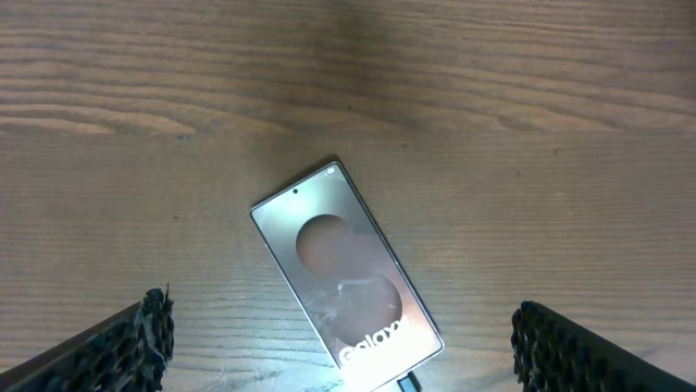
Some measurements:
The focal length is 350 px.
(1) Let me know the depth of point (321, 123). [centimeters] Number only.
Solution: 27.7
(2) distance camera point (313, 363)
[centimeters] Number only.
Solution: 26.5
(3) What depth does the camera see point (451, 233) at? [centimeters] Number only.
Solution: 27.9
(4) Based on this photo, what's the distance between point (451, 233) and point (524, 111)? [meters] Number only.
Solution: 0.119
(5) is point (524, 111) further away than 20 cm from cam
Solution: Yes
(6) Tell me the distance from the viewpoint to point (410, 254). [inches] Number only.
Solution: 10.9
